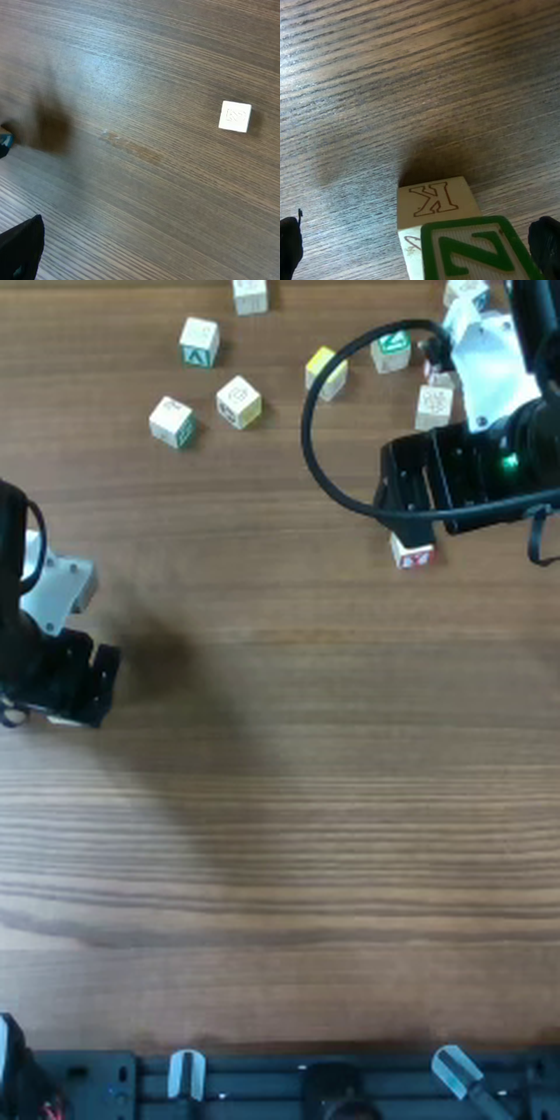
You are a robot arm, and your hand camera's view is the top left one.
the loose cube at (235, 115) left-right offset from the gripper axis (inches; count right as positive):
2.9
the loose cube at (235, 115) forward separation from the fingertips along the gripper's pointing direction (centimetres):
19.0
